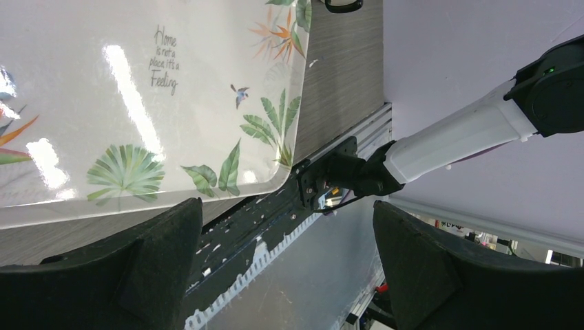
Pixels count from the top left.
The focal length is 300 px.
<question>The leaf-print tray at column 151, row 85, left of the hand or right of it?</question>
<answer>left</answer>
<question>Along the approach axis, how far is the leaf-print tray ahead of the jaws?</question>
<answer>around 16.3 cm</answer>
